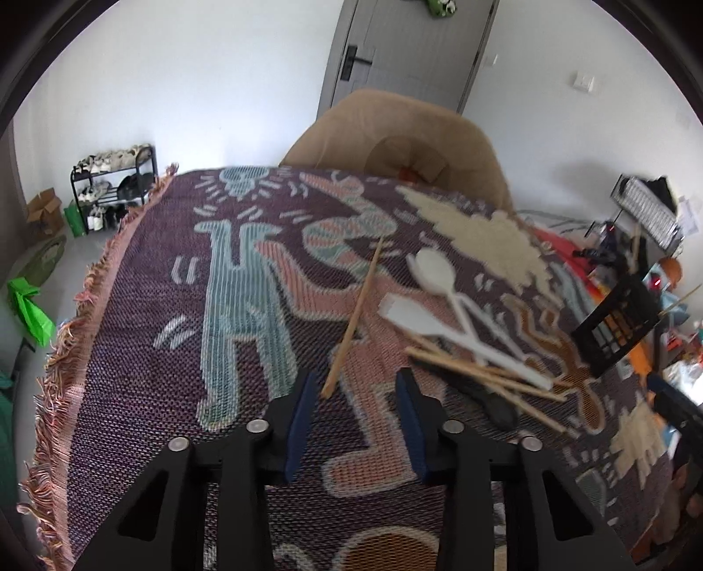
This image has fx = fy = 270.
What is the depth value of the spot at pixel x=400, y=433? 6.2 in.
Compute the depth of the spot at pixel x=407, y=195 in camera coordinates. 16.1 in.
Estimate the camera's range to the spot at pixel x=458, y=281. 11.1 in.
